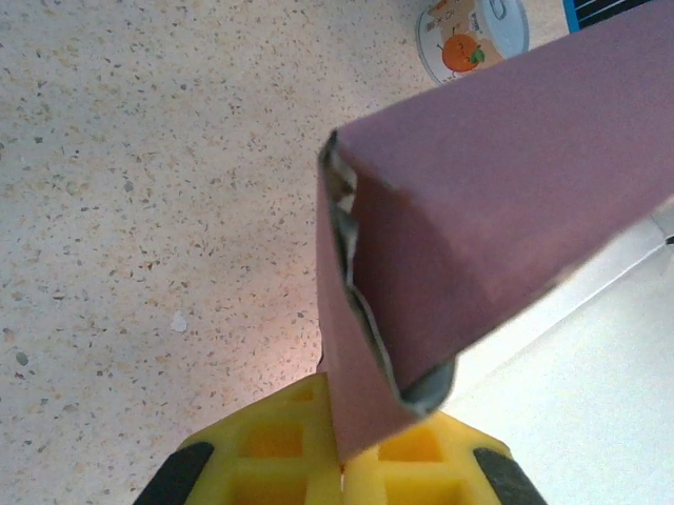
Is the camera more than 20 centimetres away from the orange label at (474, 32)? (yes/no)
Yes.
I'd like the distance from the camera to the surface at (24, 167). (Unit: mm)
170 millimetres.
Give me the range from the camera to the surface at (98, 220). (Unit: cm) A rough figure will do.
19 centimetres.
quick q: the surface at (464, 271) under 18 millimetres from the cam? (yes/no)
No.
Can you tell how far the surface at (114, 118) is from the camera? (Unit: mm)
194 millimetres.
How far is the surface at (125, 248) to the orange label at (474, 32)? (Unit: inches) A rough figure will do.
12 inches.
